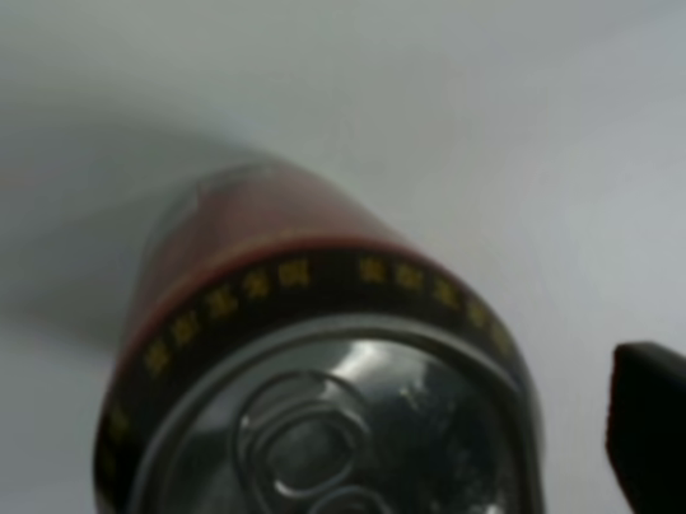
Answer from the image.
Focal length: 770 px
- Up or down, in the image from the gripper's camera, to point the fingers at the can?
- Up
